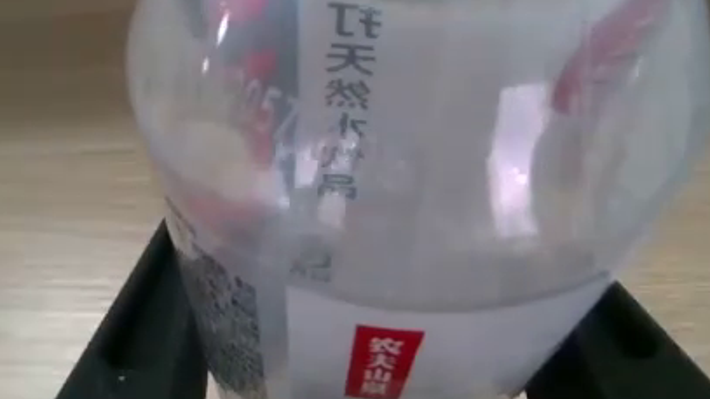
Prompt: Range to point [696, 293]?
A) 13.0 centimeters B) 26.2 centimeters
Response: B

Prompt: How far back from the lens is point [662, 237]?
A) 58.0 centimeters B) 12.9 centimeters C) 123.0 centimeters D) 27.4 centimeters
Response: D

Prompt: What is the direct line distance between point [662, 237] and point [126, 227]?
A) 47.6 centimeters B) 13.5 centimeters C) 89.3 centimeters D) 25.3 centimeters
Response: D

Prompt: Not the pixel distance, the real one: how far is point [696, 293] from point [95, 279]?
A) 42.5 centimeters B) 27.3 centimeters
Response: B

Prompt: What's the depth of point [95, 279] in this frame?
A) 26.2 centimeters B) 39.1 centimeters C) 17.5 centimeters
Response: A

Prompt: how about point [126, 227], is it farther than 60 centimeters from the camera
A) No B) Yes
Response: A

